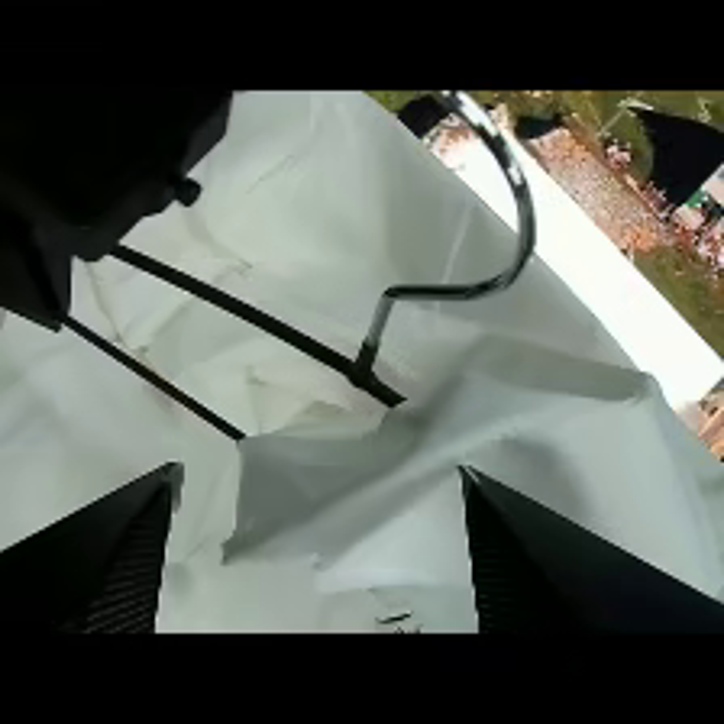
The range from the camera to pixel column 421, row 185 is 44 centimeters.
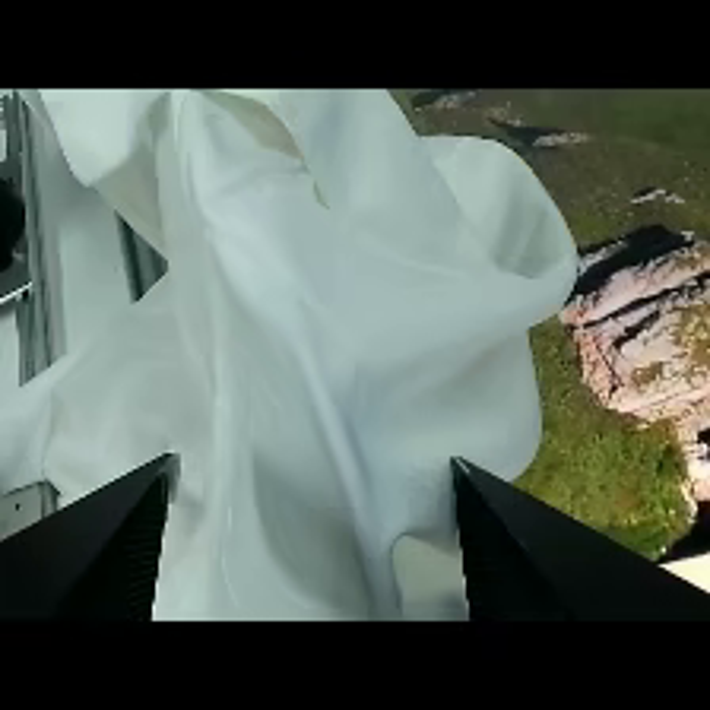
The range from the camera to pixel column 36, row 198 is 71 centimeters.
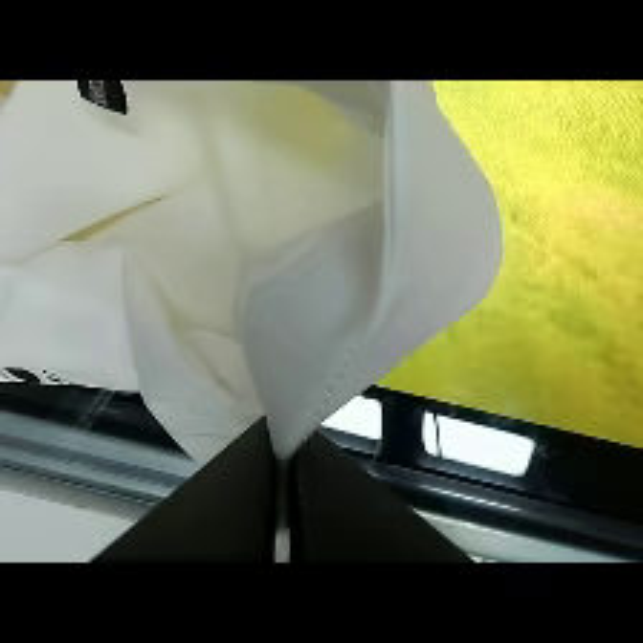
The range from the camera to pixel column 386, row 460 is 33 centimeters.
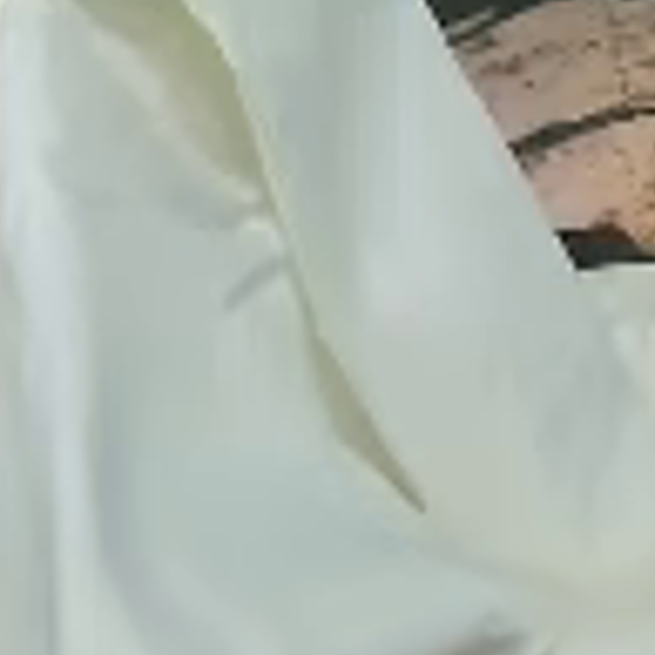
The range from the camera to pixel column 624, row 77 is 59 centimeters.
